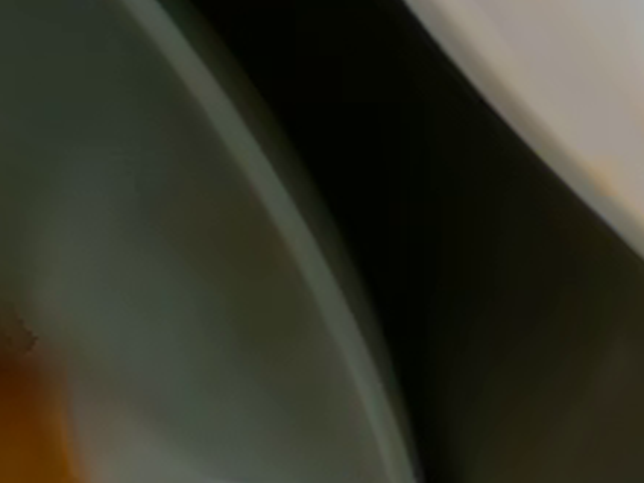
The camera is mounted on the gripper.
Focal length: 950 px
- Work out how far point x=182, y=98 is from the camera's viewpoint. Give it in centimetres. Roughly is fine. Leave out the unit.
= 8
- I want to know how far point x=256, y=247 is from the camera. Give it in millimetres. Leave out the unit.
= 85
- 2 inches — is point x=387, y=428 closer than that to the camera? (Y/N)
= N
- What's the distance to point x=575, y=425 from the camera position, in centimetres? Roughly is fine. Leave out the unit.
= 9
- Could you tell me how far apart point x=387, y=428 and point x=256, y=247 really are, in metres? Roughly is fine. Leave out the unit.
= 0.02
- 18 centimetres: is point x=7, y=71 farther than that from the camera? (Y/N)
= N
